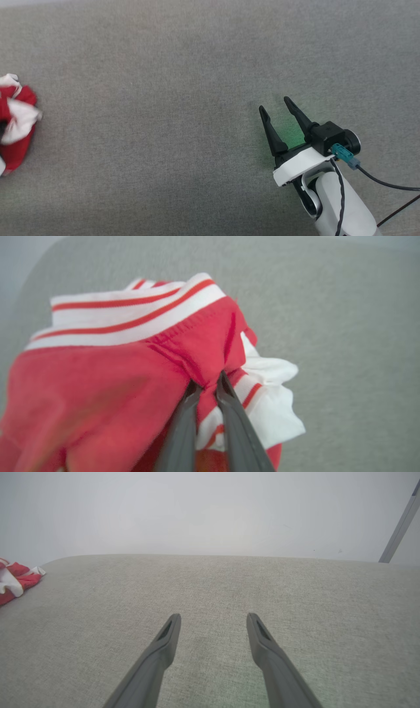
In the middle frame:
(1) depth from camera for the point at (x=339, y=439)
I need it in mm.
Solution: Somewhere near 136 mm.
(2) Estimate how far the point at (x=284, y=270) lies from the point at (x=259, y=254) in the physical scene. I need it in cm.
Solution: roughly 4.5 cm
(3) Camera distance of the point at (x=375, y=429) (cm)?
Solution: Depth: 13.8 cm.
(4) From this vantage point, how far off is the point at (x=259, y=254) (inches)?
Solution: Around 9.5 in.
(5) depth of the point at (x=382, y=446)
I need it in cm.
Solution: About 13.2 cm from the camera.
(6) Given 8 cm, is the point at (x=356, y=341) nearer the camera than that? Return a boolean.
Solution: false
